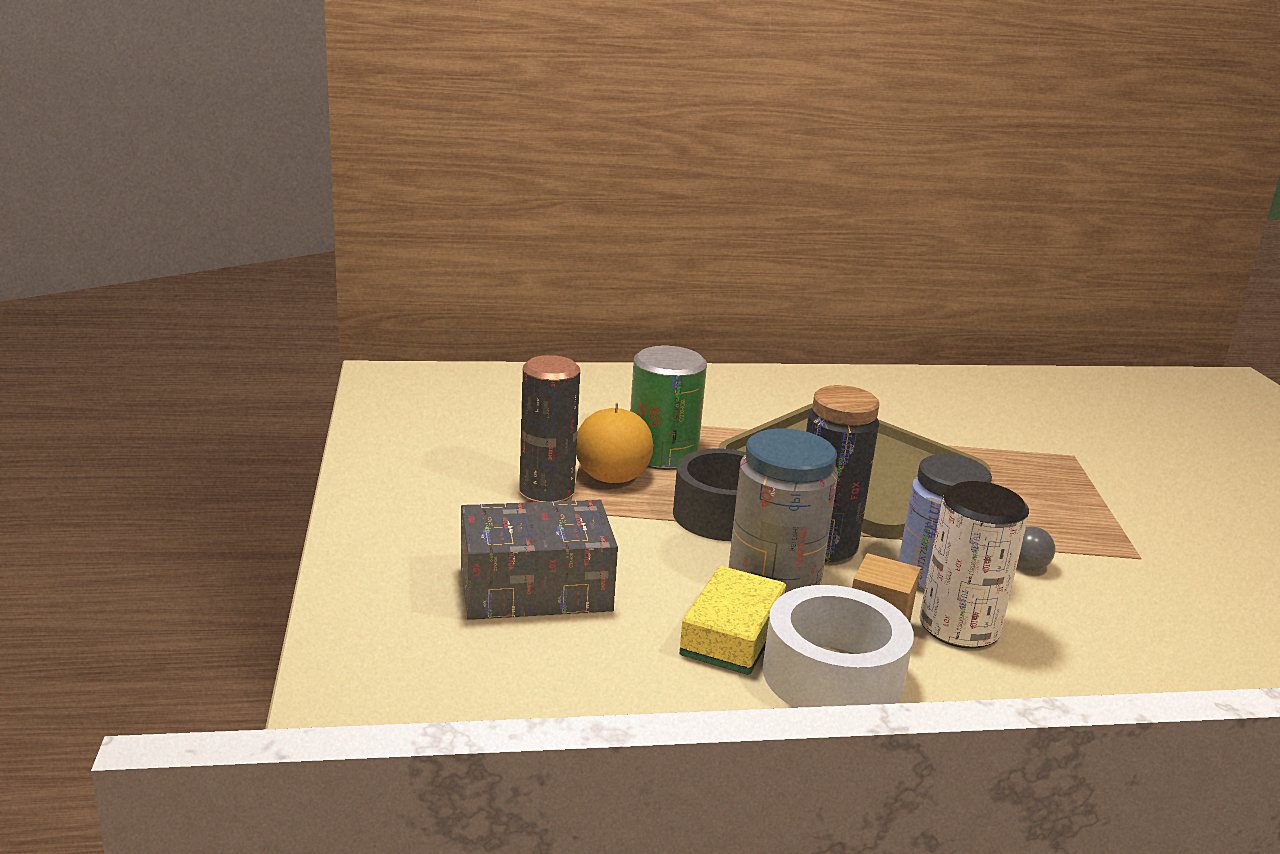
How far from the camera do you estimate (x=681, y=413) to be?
1.175 m

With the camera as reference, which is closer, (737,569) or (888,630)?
(888,630)

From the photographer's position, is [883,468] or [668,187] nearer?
[883,468]

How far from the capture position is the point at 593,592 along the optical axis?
0.953 metres

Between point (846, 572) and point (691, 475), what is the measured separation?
0.583ft

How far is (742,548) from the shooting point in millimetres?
992

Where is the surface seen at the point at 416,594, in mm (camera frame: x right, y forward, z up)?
(-184, 969, -138)

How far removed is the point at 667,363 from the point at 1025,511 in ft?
1.298

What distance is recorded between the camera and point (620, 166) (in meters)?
1.431

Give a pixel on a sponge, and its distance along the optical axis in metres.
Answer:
[730, 620], 0.904 metres

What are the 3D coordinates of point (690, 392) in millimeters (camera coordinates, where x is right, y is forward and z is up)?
(50, 1170, 34)

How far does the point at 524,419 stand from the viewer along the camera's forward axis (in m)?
1.093

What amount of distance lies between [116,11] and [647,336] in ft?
9.787

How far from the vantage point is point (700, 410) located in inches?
47.04

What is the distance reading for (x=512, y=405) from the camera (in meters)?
1.326

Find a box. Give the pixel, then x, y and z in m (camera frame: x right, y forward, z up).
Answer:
(537, 559), at (-0.081, 0.929, -0.104)

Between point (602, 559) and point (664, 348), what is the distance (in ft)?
1.083

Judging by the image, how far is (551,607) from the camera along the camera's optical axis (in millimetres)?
951

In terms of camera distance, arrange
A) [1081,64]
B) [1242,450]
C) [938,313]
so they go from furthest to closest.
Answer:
1. [938,313]
2. [1081,64]
3. [1242,450]
